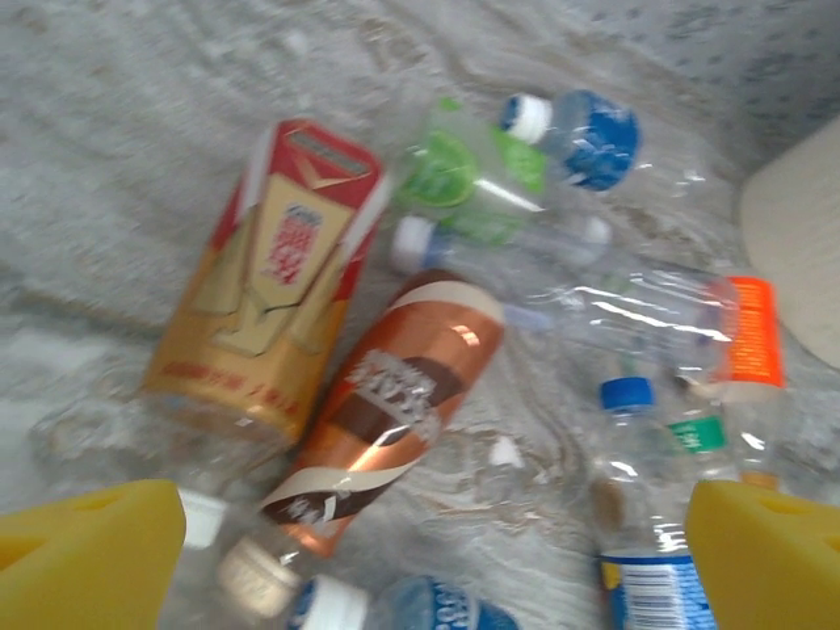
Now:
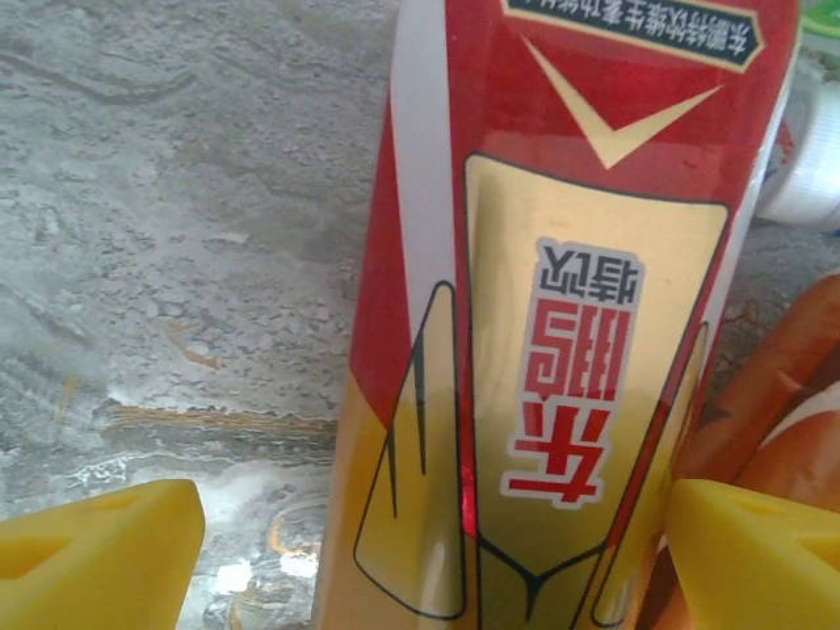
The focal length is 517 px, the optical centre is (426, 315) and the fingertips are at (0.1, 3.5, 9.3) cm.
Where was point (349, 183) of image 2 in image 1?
[199, 215]
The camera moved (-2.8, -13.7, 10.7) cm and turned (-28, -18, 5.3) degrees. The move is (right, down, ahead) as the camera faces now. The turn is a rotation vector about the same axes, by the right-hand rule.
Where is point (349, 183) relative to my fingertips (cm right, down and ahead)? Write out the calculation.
Same point in image 1: (199, 215)
Lens distortion: small
Corrected for the turn = (199, 215) rotated by (28, 18, -5.3) degrees = (325, -57)
Parallax in y = -57 − 183 = -240 px
Pixels from centre = -57 − 315 = -372 px
Depth = (focal length × move down − pixels from centre × move ahead) / parallax = (517 × (-13.7) − (-372) × 10.7) / (-240) = (-7082.9 − (-3980.4)) / (-240) = -3102.5 / (-240) = 12.9 cm
Right of the camera = (x − centre x) × depth / focal length = (349 − 426) × 12.9 / 517 = -1.9 cm
Down from the camera = (y − centre y) × depth / focal length = (183 − 315) × 12.9 / 517 = -3.3 cm
From the fingertips = (right, down, depth) − fingertips = (-1.9, -3.3, 12.9) − (0.1, 3.5, 9.3) = (-2.0, -6.8, 3.6) cm
Between the fingers? no
